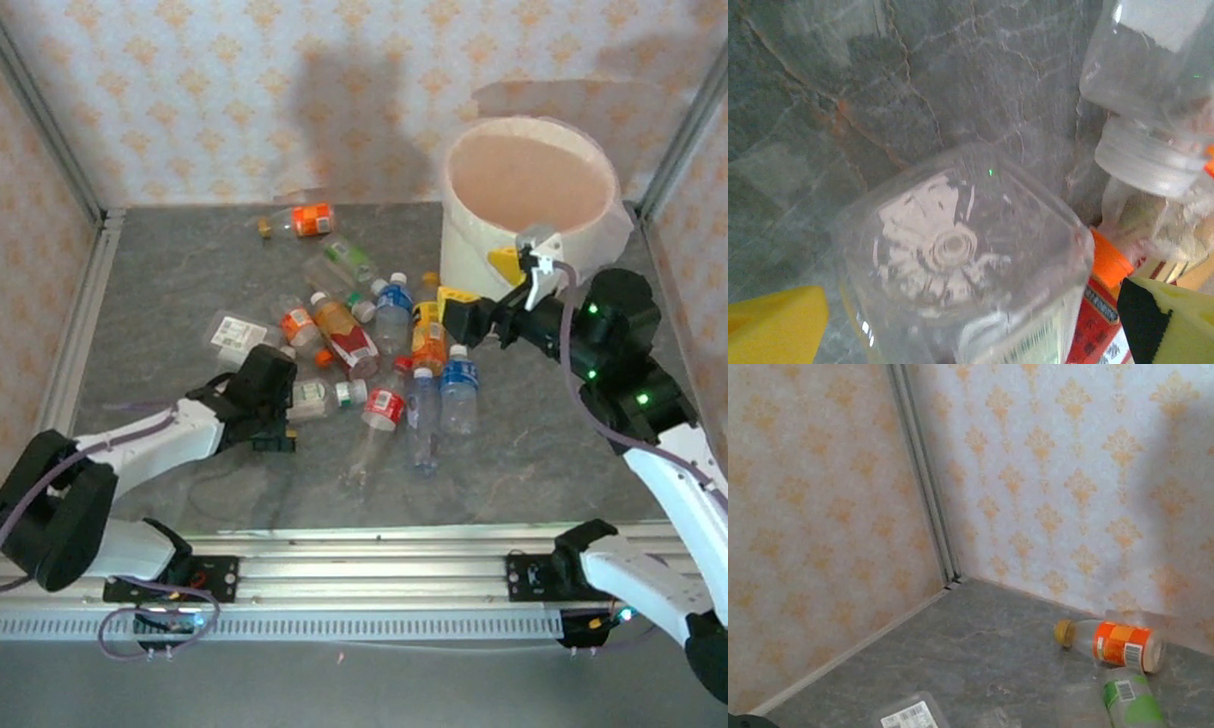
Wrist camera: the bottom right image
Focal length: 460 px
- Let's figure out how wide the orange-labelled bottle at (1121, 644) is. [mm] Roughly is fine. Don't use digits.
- sixty-two millimetres
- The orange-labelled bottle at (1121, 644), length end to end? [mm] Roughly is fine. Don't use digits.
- one hundred fifty-nine millimetres
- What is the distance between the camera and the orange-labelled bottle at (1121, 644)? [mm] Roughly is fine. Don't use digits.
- six hundred twenty-three millimetres
